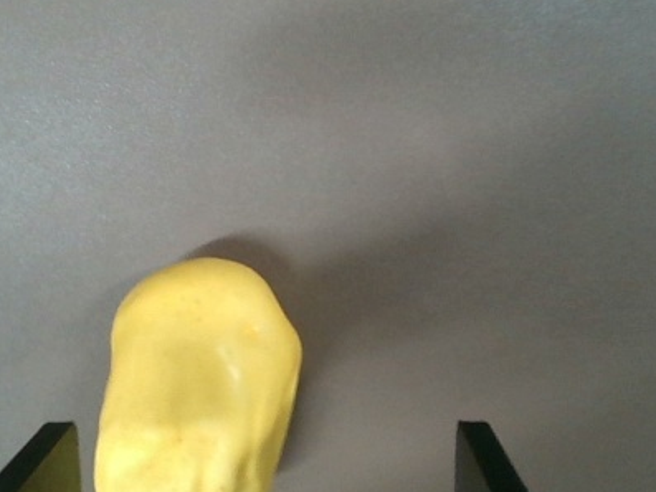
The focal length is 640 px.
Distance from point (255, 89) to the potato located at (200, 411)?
10.0 cm
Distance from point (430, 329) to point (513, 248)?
3.9 cm
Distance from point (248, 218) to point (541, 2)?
11.6 cm
